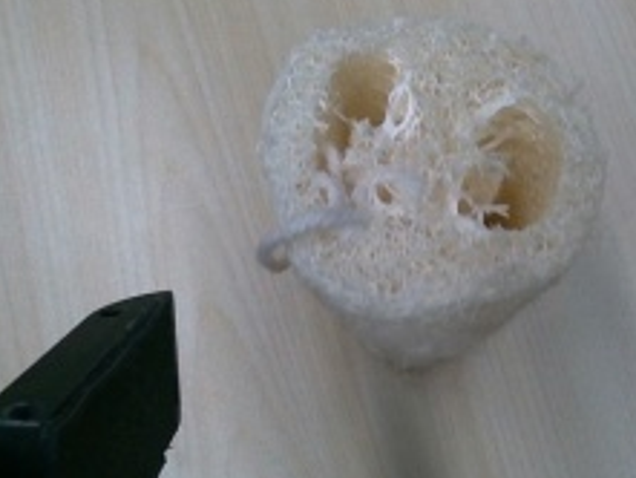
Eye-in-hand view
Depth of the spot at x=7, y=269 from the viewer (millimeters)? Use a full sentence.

From the lens, the spot at x=7, y=269 is about 193 mm away.

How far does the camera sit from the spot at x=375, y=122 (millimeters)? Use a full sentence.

The distance between the lens and the spot at x=375, y=122 is 112 mm.

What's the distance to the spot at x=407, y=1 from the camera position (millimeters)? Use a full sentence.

The distance between the camera and the spot at x=407, y=1 comes out to 199 mm.

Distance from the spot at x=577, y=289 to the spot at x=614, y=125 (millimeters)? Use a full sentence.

From the spot at x=614, y=125 to the spot at x=577, y=289 it is 51 mm.

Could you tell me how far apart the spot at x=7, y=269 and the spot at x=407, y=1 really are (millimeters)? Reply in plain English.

Straight-line distance, the spot at x=7, y=269 to the spot at x=407, y=1: 147 mm.

